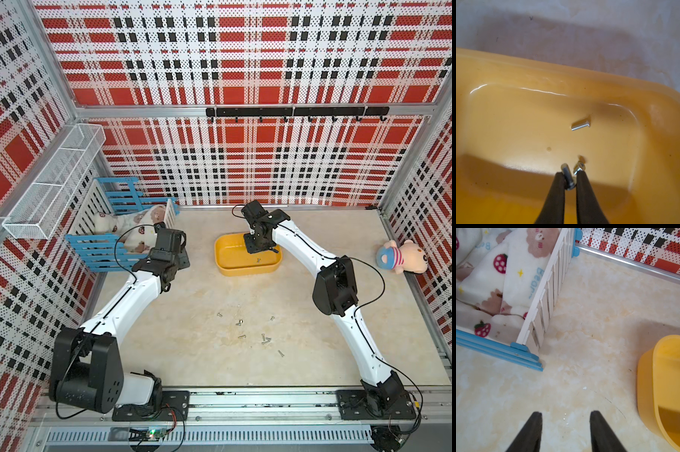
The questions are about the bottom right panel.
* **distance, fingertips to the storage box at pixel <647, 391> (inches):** 7
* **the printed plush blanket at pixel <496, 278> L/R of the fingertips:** left
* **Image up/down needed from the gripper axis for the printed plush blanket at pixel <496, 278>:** up
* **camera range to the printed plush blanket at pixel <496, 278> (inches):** 9
